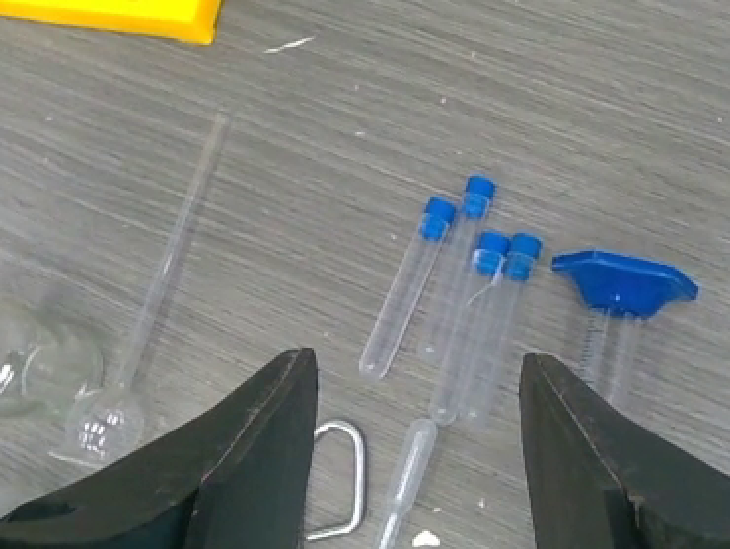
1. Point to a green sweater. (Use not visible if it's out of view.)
not visible
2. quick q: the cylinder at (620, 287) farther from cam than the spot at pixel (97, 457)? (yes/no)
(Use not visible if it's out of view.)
no
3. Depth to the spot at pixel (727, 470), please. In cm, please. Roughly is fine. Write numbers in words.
thirty centimetres
